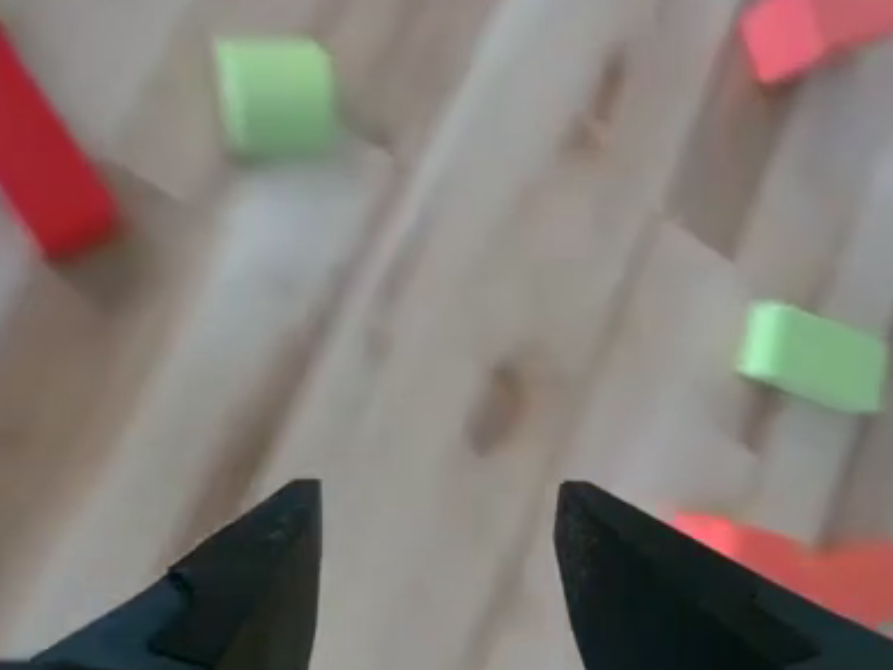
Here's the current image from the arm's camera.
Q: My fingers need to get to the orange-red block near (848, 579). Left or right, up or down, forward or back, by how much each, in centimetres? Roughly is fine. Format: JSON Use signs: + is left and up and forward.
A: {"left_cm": -17, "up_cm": -11, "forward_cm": 15}
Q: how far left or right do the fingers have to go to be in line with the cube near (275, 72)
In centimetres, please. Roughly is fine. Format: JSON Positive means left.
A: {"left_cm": 4}
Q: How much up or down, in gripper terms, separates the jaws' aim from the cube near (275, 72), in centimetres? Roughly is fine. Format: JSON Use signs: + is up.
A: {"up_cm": 7}
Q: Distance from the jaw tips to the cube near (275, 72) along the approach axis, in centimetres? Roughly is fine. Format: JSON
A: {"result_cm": 14}
